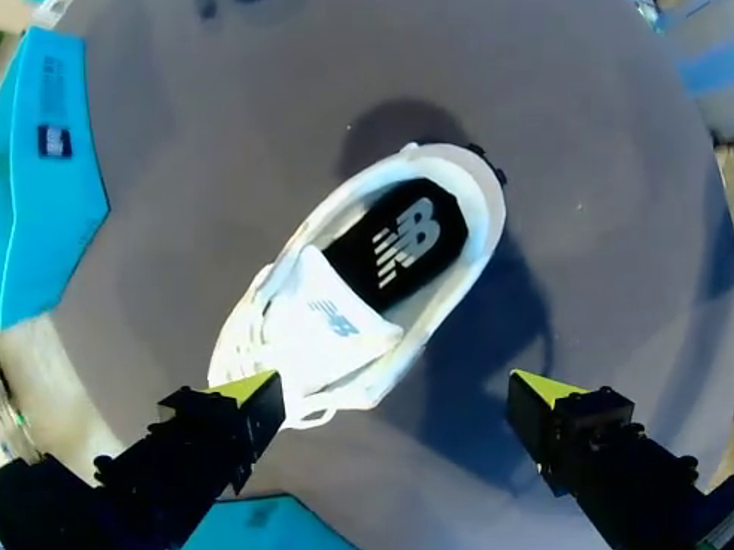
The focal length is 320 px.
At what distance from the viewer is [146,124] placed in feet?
0.83

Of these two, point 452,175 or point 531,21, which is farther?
point 531,21

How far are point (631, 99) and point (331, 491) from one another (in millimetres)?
522

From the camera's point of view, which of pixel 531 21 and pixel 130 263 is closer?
pixel 531 21

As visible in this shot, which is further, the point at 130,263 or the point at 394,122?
the point at 130,263

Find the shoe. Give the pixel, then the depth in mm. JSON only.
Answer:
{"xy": [363, 286], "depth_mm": 204}

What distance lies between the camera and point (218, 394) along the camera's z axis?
77mm

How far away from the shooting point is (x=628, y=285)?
0.710 ft

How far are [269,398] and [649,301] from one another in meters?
0.33

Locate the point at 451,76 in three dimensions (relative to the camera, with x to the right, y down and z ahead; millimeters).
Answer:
(64, -157, 208)

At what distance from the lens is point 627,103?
0.18m

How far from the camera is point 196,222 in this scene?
263 mm

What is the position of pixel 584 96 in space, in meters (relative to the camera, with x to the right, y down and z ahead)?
(0.184, -0.153, 0.191)

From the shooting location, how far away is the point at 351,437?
11.15 inches

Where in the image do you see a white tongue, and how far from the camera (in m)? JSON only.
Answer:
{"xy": [315, 316], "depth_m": 0.163}

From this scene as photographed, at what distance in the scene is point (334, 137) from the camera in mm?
231

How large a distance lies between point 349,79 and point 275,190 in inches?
4.31

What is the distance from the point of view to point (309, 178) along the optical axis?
240 mm

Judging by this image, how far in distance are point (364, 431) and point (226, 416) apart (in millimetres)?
243
